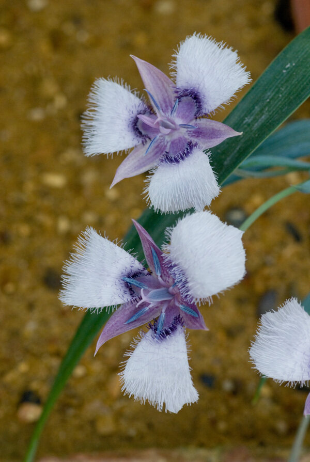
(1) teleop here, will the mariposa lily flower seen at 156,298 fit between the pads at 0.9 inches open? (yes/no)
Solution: No.
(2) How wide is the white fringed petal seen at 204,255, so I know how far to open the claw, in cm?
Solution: 1.4 centimetres or so.
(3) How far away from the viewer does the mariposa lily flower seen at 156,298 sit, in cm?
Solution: The camera is 12.9 centimetres from the mariposa lily flower seen at 156,298.
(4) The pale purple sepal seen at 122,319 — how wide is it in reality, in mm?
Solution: Roughly 5 millimetres.
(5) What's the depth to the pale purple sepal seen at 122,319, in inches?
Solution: 5.2 inches.
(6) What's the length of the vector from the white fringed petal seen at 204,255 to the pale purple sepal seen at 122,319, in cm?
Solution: Just about 2.6 centimetres.
